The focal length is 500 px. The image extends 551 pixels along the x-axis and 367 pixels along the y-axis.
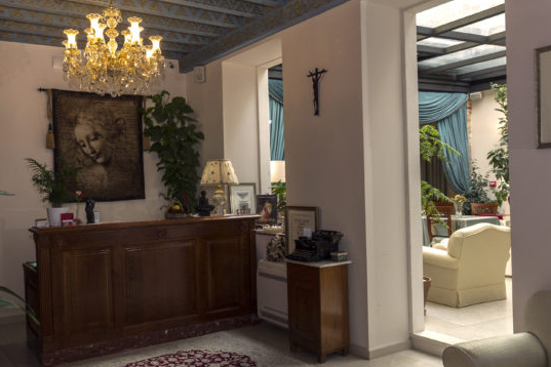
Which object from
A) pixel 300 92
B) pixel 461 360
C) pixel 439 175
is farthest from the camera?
pixel 439 175

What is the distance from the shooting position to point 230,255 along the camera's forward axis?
16.8 ft

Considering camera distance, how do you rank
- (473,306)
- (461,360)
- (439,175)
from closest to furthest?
(461,360) → (473,306) → (439,175)

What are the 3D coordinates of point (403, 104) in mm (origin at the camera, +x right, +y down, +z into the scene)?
(1096, -695, 4487)

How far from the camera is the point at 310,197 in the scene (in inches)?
186

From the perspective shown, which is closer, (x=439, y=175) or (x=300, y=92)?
(x=300, y=92)

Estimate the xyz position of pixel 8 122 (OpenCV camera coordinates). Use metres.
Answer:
(-3.06, -0.70, 5.45)

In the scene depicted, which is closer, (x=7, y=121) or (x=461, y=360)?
(x=461, y=360)

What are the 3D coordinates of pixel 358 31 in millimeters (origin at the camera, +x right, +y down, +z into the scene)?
(670, -1260, 4206)

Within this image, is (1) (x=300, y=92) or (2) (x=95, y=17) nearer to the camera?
(2) (x=95, y=17)

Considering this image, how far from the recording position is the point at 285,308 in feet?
16.0

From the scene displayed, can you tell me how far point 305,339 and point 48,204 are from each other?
11.0 ft

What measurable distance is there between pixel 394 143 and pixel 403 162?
20 cm

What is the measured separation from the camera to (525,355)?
280 centimetres

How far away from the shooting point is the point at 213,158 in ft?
20.7

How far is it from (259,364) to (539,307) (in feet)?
6.79

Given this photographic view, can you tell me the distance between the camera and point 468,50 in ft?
23.7

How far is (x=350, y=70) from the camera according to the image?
4294 millimetres

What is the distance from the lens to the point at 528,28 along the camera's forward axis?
3222 mm

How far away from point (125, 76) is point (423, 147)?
164 inches

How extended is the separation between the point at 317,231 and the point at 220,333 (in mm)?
1453

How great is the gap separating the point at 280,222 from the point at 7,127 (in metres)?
3.28

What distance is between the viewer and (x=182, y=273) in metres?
4.78
